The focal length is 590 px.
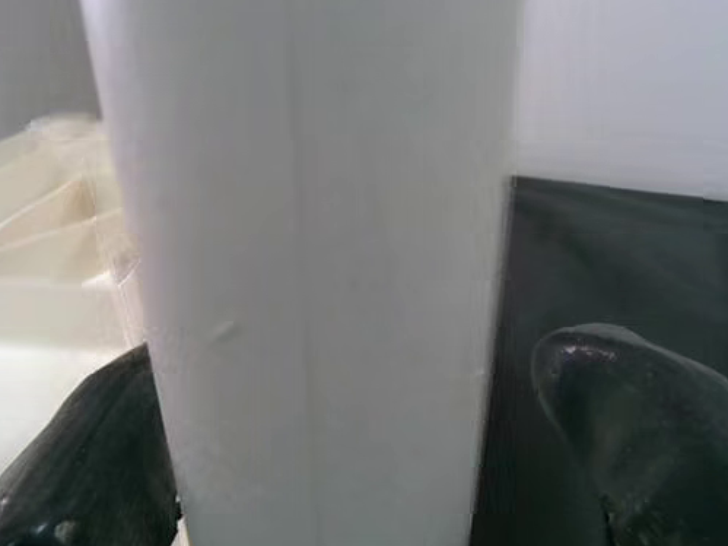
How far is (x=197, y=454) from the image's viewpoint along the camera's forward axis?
62 millimetres

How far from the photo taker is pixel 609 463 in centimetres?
7.5

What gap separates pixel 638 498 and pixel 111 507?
60 mm

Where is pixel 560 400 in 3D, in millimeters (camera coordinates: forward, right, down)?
(86, 28, 18)

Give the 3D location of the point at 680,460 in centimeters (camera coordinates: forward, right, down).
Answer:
(6.6, 3.5, 2.1)

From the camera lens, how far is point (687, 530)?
0.209ft

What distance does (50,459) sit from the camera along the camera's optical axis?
0.192 ft

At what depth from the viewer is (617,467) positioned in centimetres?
7.4

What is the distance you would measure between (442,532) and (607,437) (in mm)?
27

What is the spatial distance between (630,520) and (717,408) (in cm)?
1.6

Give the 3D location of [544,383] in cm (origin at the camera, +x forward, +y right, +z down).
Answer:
(9.1, 2.7, 1.7)

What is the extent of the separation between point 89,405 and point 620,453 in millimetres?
64

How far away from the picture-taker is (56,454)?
59 millimetres

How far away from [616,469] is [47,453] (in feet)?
0.218

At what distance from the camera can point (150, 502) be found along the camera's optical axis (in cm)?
6.7

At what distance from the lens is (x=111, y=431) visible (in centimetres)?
6.4

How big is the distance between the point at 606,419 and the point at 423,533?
0.103 feet

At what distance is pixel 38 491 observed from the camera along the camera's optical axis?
0.055 metres
